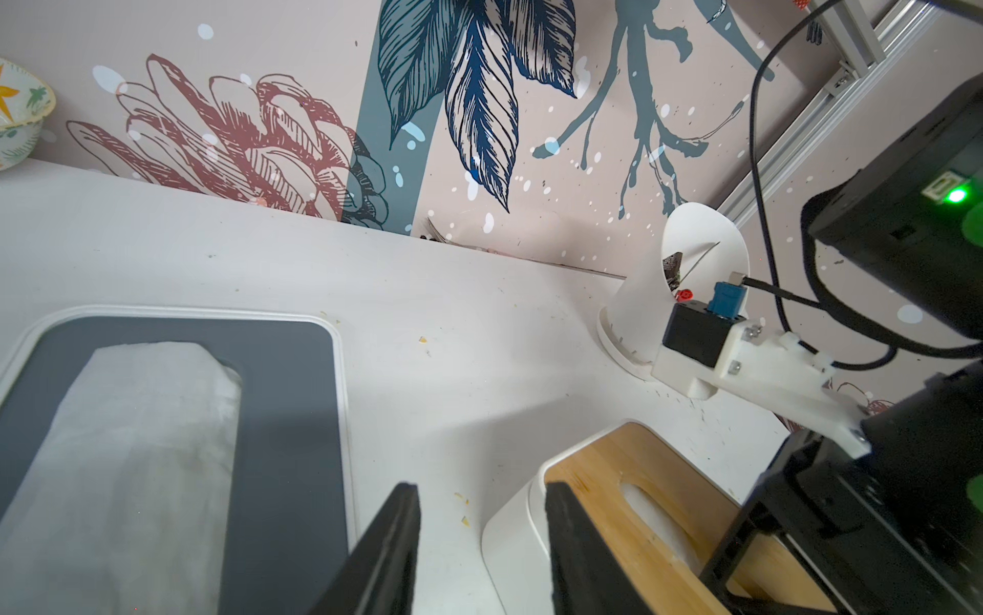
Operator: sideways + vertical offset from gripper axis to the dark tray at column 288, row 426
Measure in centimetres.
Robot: Go 12 centimetres left and 8 centimetres down.
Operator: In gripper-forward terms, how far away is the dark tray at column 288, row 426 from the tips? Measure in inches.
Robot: That'd be 4 inches.
